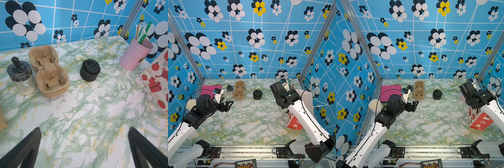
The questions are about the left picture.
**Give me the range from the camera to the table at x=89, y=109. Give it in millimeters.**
390 mm

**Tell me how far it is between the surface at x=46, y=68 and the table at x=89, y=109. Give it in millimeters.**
227 mm

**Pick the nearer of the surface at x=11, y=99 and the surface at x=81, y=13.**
the surface at x=11, y=99

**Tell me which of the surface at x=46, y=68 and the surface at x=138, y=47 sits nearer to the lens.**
the surface at x=46, y=68

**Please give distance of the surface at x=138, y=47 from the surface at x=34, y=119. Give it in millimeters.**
539 mm

